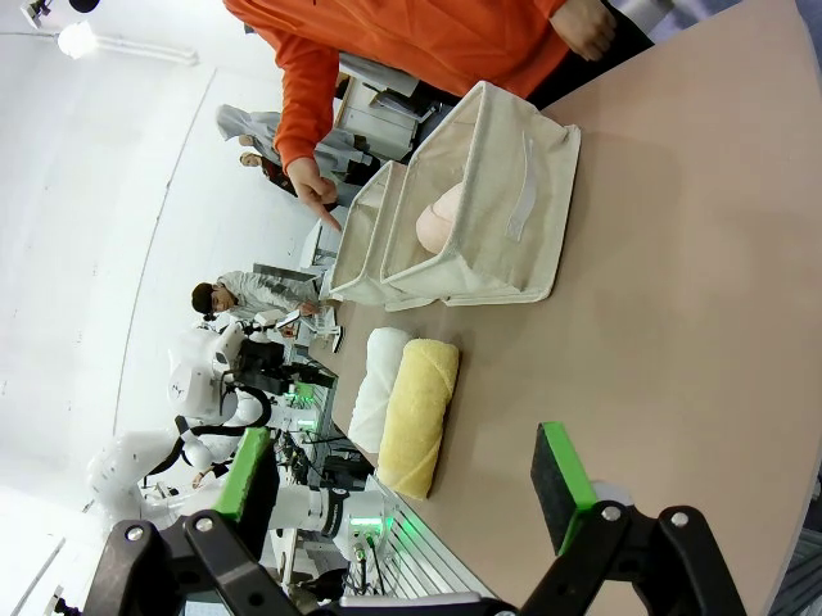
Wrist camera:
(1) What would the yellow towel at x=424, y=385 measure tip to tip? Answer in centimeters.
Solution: 21.1 centimeters
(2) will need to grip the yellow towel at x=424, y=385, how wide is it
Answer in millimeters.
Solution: 76 millimeters
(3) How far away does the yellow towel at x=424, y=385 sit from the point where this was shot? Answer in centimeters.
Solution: 61.1 centimeters
